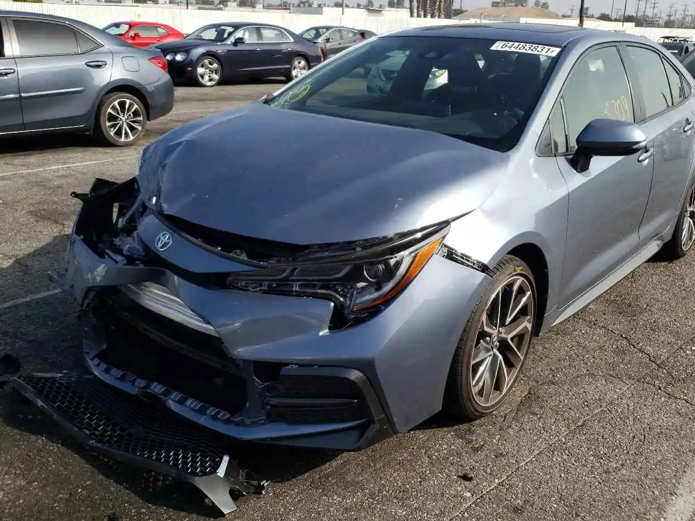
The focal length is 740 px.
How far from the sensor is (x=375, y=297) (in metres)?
2.66

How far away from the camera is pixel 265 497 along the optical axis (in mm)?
2778

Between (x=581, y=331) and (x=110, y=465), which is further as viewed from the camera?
(x=581, y=331)

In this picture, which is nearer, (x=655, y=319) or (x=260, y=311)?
(x=260, y=311)

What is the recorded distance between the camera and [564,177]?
139 inches

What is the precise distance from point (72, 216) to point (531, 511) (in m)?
4.64

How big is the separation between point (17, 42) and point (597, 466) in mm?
7479

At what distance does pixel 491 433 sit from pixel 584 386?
0.74m

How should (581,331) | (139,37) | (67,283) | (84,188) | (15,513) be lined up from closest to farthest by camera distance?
1. (15,513)
2. (67,283)
3. (581,331)
4. (84,188)
5. (139,37)

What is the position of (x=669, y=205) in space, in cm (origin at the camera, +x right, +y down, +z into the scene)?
(217, -37, 498)

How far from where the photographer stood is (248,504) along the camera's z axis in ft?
8.95

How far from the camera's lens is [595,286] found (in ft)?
13.6

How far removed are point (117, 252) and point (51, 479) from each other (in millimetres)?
960

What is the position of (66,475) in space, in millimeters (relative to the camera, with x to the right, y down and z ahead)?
(-1071, 821, 2802)

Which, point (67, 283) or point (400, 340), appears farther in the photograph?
point (67, 283)

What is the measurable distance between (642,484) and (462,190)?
139 cm

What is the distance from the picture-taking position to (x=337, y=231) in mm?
2729

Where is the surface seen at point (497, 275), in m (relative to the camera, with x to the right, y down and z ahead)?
(0.62, 0.06, 3.04)

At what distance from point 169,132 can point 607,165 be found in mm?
2288

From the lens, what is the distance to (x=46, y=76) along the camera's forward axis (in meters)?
8.13

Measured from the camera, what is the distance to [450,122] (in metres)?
3.65

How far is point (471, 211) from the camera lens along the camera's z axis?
2.98m

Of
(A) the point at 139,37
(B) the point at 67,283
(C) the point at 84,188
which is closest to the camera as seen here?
(B) the point at 67,283
